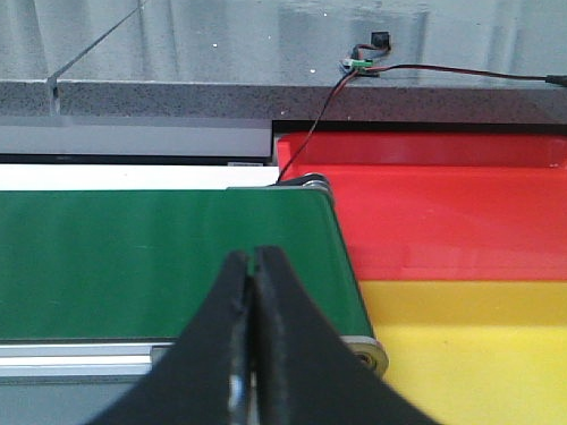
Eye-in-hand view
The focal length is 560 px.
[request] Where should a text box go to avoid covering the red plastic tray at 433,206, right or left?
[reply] left
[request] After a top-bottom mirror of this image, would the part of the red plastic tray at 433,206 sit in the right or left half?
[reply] right
